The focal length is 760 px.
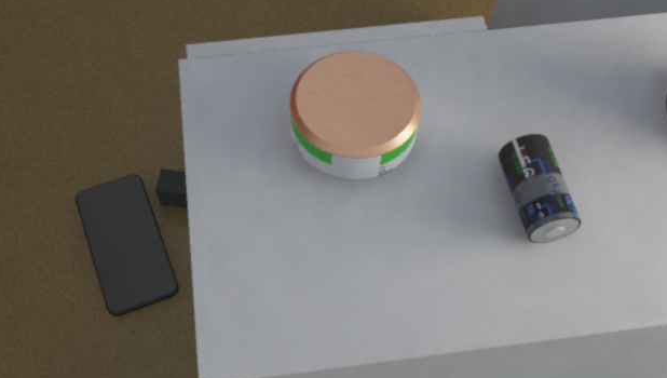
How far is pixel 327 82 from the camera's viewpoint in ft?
1.62

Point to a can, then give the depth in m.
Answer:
(354,115), 0.482 m

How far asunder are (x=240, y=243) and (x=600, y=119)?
26.2 centimetres

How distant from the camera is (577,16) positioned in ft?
2.42

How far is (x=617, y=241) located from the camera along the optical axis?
0.48m

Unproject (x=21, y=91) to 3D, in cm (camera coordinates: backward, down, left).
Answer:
(-83.4, -10.8, 34.6)

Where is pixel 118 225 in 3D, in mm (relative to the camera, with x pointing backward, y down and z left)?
(-746, 36, 213)

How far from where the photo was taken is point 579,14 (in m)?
0.74

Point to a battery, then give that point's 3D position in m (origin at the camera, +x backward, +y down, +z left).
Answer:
(539, 189), at (-0.462, 0.000, -0.124)

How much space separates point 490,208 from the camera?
1.610 ft

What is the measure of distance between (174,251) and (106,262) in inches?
2.57

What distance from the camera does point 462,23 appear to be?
570mm

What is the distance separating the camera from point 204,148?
50.7 cm

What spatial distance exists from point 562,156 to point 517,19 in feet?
1.07

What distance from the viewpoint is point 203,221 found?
0.48 meters

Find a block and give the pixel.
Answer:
(172,188)

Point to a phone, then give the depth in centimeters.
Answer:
(126,245), 73.5 centimeters
